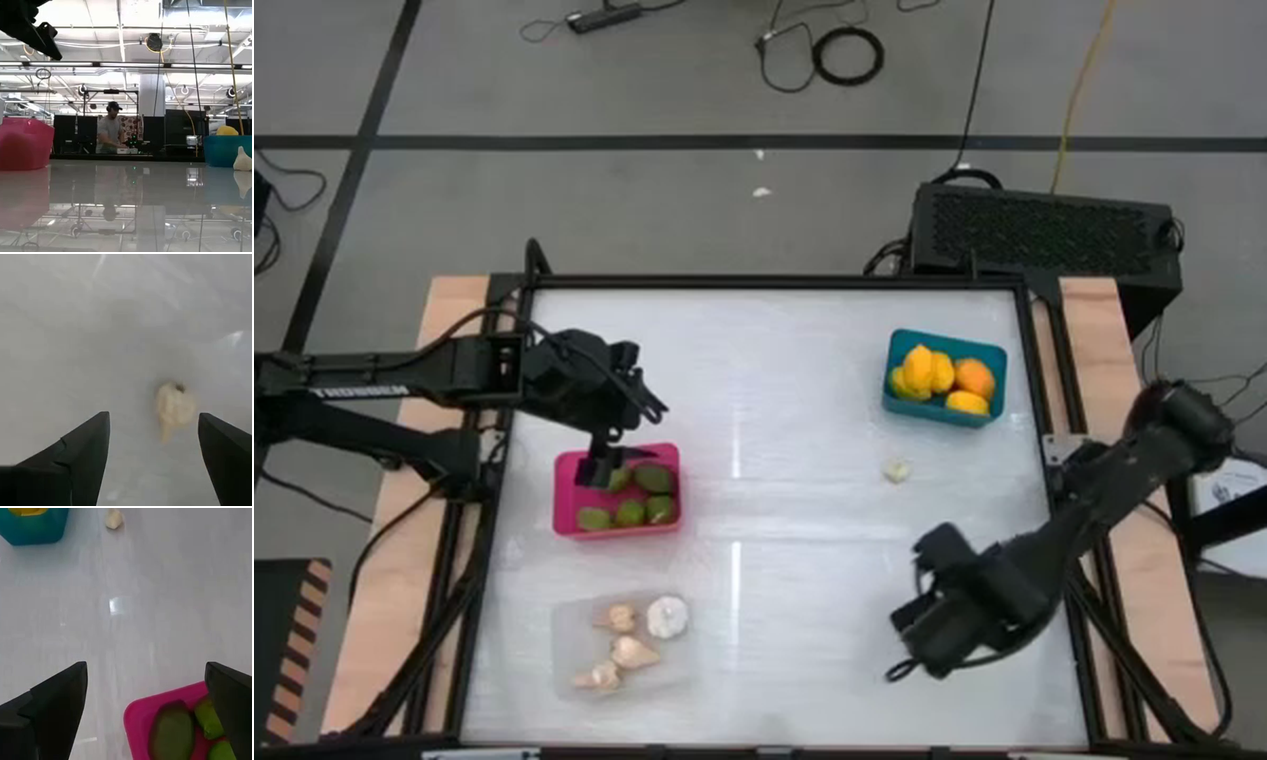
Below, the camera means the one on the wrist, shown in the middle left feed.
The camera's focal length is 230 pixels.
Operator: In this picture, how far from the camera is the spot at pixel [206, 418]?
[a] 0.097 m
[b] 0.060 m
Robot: [a]
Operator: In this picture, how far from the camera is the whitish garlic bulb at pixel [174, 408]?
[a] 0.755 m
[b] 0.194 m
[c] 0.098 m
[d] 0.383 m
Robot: [b]
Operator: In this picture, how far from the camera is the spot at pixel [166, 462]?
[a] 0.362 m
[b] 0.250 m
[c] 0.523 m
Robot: [b]
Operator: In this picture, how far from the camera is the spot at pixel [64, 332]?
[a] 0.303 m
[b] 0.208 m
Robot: [b]
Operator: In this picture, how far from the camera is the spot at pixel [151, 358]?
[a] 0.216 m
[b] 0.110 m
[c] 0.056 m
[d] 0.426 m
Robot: [a]
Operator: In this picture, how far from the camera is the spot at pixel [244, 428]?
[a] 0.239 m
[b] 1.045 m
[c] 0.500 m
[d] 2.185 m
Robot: [a]
